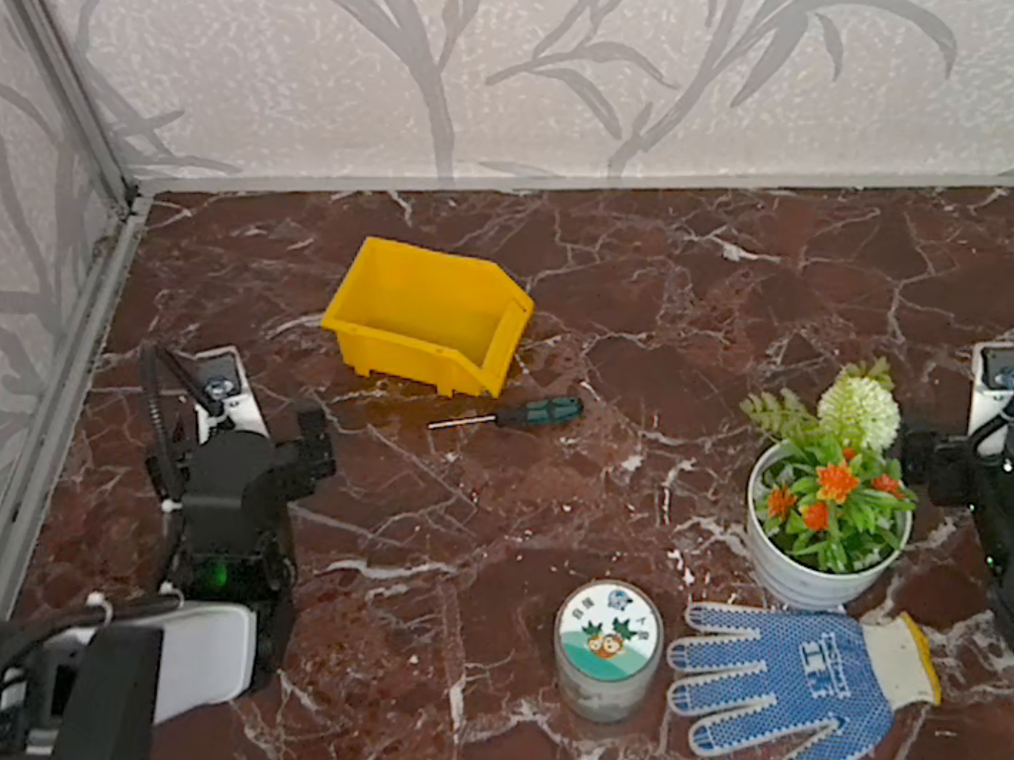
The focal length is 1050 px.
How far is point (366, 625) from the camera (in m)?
0.907
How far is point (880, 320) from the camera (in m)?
1.117
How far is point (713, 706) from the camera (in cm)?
85.5
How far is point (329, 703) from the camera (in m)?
0.862
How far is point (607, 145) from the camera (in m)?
1.235
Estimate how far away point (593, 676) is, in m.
0.788
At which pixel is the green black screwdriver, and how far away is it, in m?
(543, 412), 1.019 m
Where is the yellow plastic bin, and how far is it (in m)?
(399, 312), 1.092 m
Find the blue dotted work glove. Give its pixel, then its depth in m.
(779, 676), 0.874 m
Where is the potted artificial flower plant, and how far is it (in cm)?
(831, 515), 77.5 cm
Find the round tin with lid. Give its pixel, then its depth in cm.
(609, 632), 81.1 cm
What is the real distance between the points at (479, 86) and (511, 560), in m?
0.526
